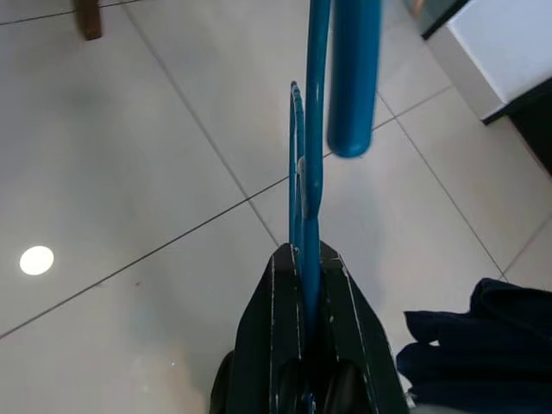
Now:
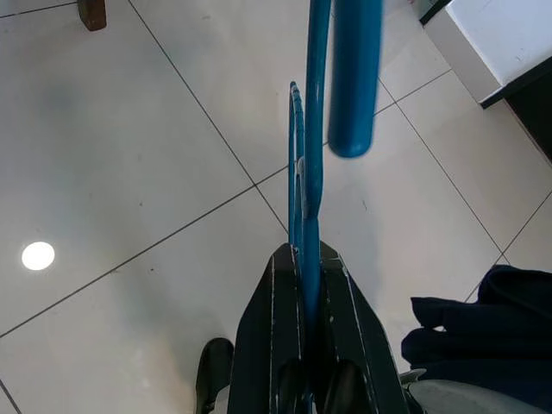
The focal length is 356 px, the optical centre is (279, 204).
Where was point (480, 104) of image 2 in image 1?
[482, 121]
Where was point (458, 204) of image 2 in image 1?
[457, 222]
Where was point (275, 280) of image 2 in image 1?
on the gripper
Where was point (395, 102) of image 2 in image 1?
[394, 117]
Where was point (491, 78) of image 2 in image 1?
[493, 95]
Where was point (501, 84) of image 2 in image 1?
[503, 101]
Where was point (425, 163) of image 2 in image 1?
[424, 179]
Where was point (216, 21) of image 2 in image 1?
[214, 32]
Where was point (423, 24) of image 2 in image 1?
[425, 39]
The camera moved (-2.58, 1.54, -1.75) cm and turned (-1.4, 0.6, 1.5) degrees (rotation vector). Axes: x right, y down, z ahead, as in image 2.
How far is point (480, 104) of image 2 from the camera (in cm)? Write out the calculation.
Same point in image 1: (482, 121)
Lens distortion: small
Without the rotation = (482, 121) rotated by (1.4, -0.6, -1.5) degrees = (476, 107)
Parallax in x = 476 - 480 = -4 px, too small to triangulate
Depth by eye: about 129.7 cm
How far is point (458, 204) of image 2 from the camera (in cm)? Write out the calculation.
Same point in image 1: (457, 222)
Lens distortion: small
Without the rotation = (457, 222) rotated by (1.4, -0.6, -1.5) degrees = (453, 209)
Parallax in x = 453 - 458 = -5 px, too small to triangulate
Depth by eye: about 110.6 cm
